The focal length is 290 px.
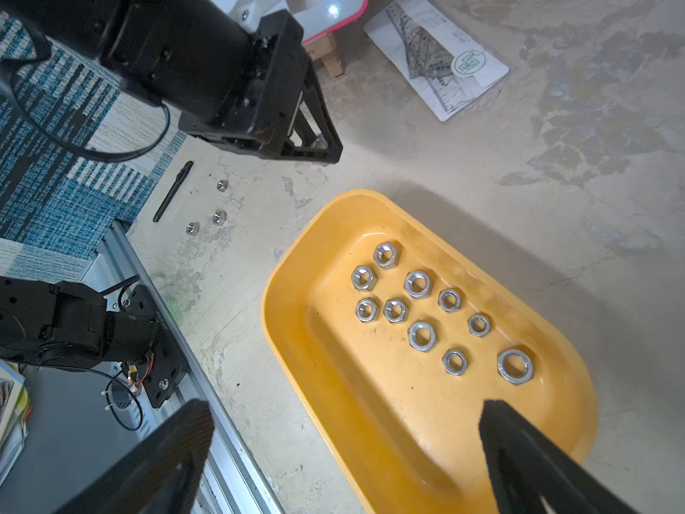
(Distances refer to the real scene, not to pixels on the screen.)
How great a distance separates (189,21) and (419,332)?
259 mm

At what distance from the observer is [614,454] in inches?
7.56

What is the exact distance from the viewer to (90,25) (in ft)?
0.388

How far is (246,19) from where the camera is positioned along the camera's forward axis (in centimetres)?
15.6

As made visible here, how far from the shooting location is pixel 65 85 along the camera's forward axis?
0.488m

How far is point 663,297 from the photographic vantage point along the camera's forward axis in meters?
0.201

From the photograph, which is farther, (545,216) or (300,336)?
(300,336)

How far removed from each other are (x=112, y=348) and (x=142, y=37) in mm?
392

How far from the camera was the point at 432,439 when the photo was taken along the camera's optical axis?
0.242 meters

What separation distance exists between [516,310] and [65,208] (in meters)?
0.765

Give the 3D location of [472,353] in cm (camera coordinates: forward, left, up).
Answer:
(24.5, -11.0, -7.6)

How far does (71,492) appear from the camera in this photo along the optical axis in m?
0.439

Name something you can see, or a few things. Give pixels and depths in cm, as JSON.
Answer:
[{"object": "slim black pen", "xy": [173, 191], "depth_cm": 54.7}]

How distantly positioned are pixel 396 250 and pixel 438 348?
9.4 centimetres

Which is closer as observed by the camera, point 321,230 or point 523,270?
point 523,270

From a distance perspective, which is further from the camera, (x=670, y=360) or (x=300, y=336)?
(x=300, y=336)

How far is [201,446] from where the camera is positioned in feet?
0.302

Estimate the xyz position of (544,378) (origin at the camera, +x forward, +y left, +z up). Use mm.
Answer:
(217, -153, -86)
